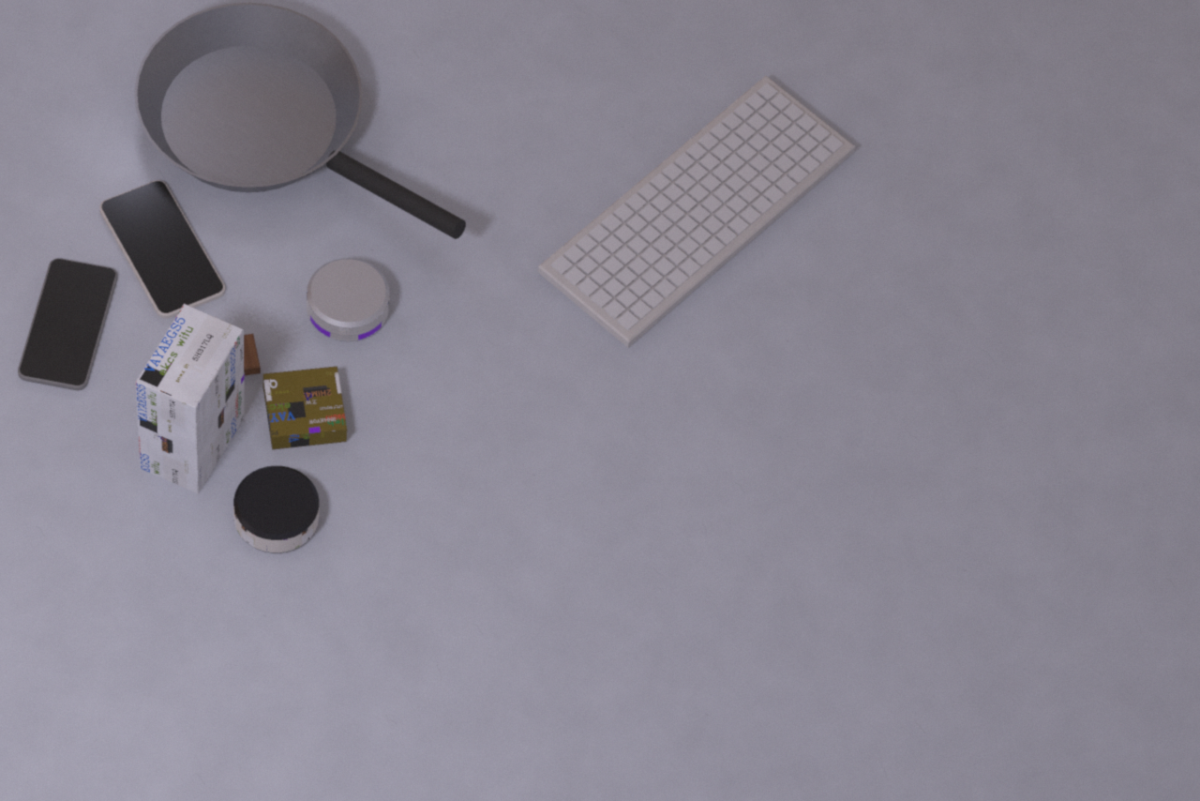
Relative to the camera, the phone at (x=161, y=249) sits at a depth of 3.83 m.
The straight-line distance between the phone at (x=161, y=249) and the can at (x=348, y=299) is 0.21 m.
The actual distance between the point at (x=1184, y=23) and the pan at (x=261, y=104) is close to 1.03 m.
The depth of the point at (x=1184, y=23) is 4.10 m.
